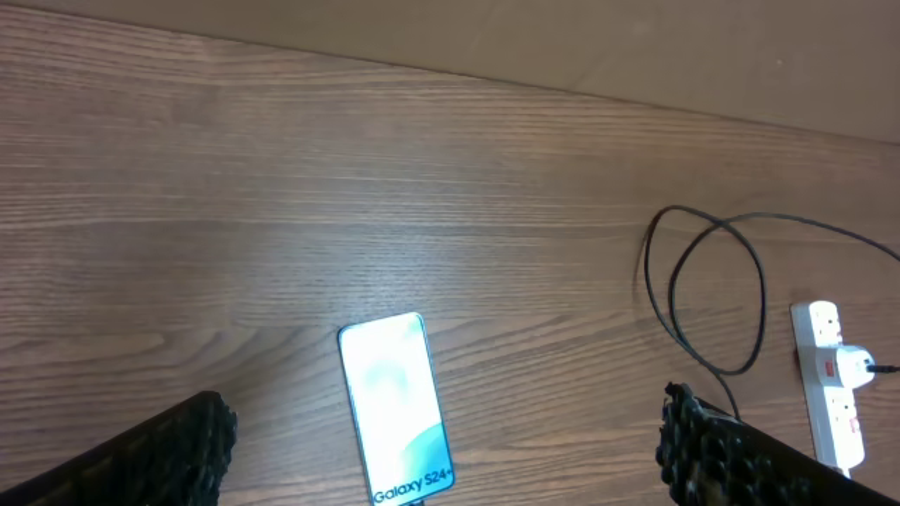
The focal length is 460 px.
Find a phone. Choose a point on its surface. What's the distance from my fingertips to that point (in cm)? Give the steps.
Where the fingertips would meet: at (446, 415), depth ≈ 9.5 cm
Phone: at (386, 357), depth ≈ 40.0 cm
Ahead = object depth - fingertip depth = 40.0 - 9.5 = 30.5 cm
Right of the fingertips ≈ -5.6 cm
Down from the fingertips ≈ 5.7 cm
Total distance = √(ahead² + right² + down²) = √(30.5² + (-5.6)² + 5.7²) = 31.5 cm
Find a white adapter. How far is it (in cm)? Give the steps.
Location: (836, 364)
Edge pixels: (826, 302), (854, 465)
Apparent span = √((854 - 826)² + (465 - 302)²) = 165 px
True span ≈ 20.6 cm
Distance = focal length × true span / apparent span = 460 × 20.6 / 165 = 57.4 cm
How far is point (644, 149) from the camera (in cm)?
56.2
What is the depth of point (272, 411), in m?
0.370
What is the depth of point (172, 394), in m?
0.348
